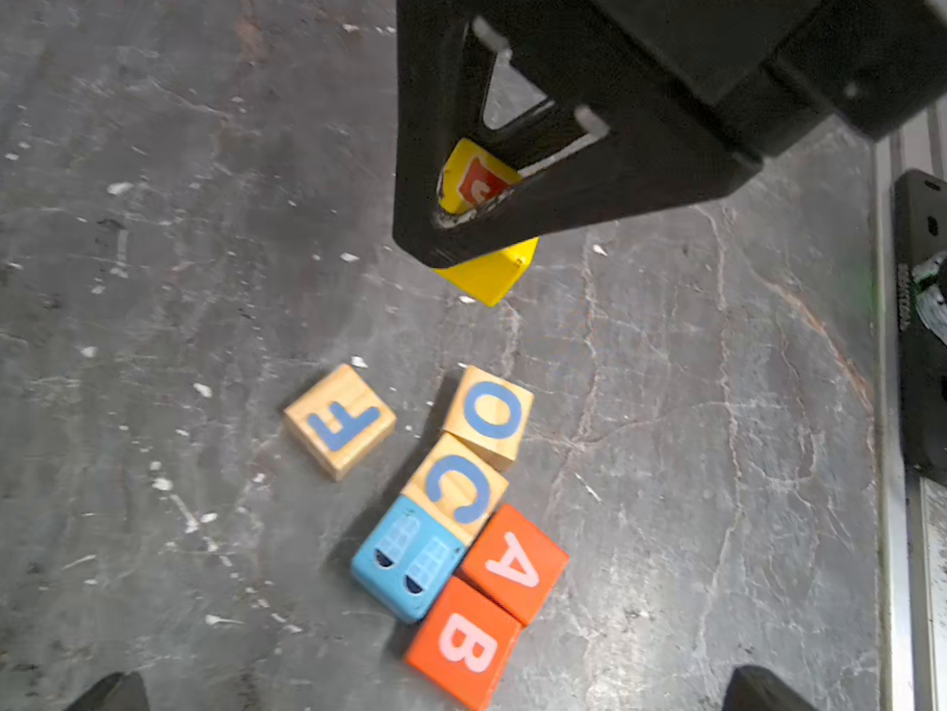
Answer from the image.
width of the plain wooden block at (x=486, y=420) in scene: 1.2 inches
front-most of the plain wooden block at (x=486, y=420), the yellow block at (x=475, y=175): the yellow block
